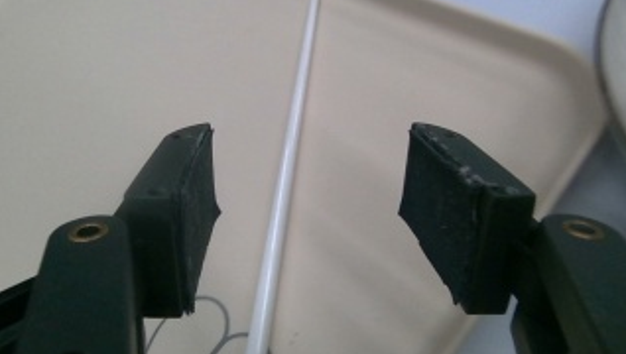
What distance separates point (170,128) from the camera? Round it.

Approximately 20 centimeters.

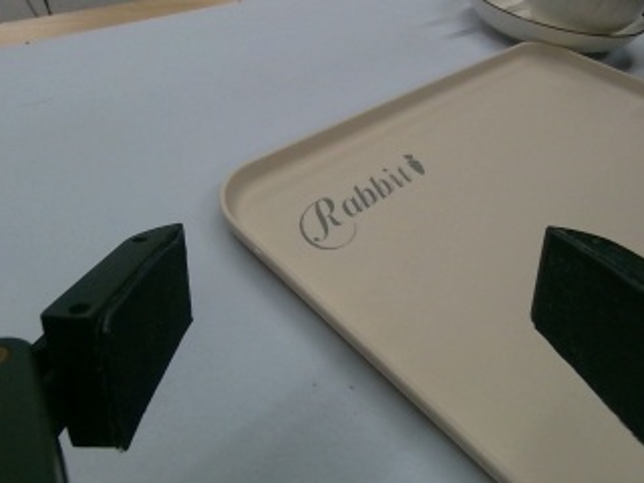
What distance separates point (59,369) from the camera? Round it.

Approximately 7 centimeters.

